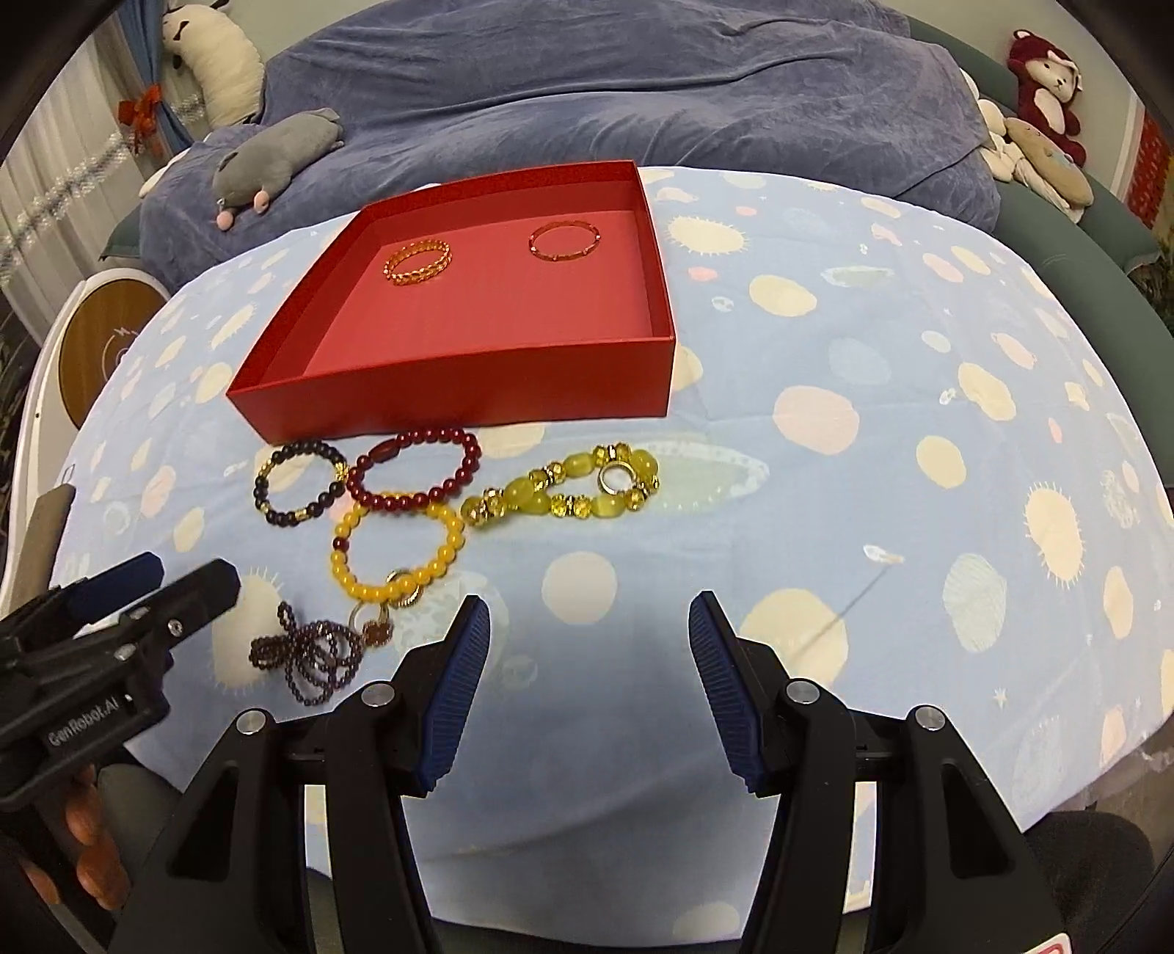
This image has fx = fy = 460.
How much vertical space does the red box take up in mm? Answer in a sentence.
The red box stands 50 mm high.
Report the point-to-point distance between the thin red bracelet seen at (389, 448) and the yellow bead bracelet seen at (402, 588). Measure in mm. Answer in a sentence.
As the crow flies, the thin red bracelet seen at (389, 448) to the yellow bead bracelet seen at (402, 588) is 77 mm.
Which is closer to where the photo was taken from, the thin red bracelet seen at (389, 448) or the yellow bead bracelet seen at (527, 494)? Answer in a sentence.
Out of the thin red bracelet seen at (389, 448) and the yellow bead bracelet seen at (527, 494), closest to the camera is the yellow bead bracelet.
